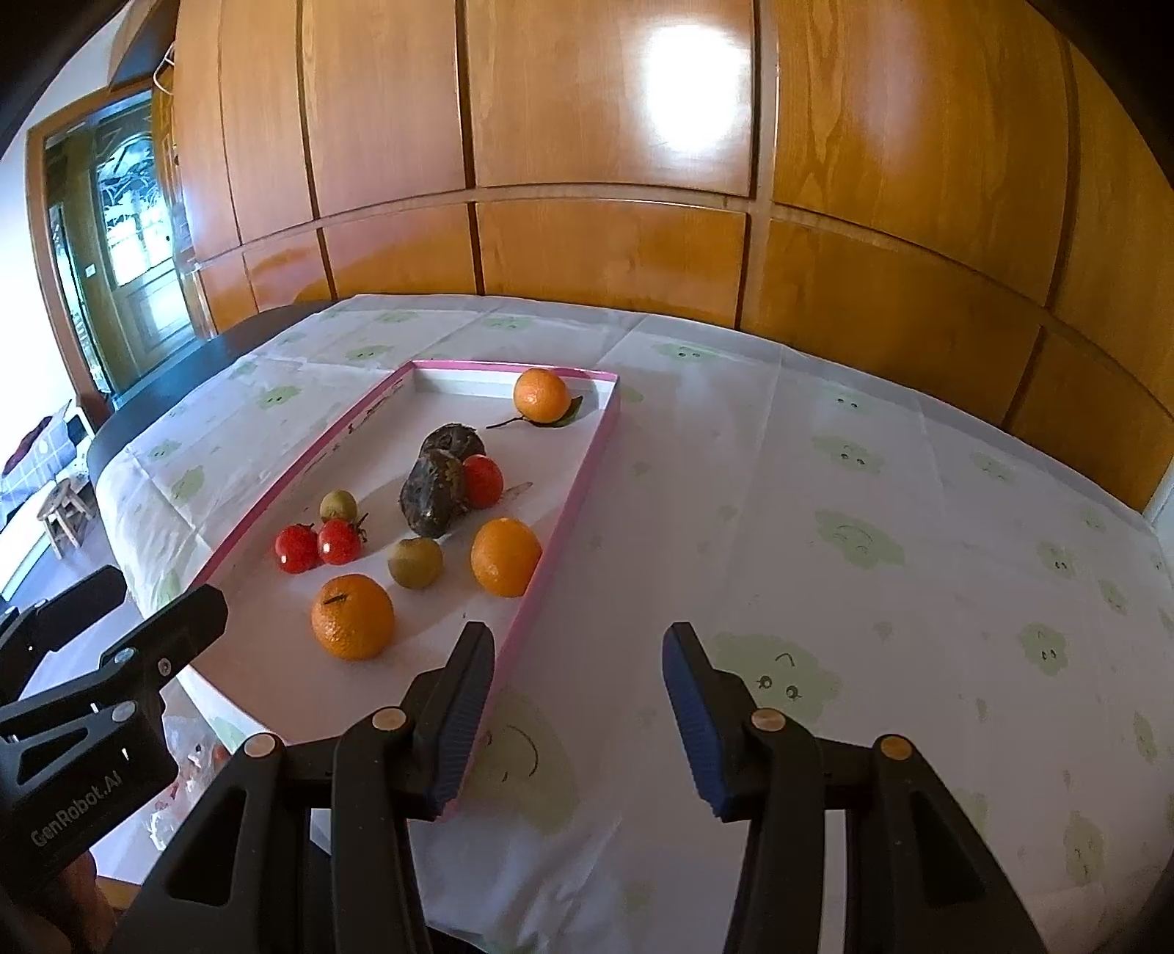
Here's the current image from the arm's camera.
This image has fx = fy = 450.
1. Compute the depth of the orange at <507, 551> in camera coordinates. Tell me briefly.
Roughly 20.0 cm.
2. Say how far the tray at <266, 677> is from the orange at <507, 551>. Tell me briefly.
About 14.4 cm.
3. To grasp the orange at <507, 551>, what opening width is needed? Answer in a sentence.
It measures about 3.1 cm.
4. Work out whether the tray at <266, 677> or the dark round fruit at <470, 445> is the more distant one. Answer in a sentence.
It's the dark round fruit.
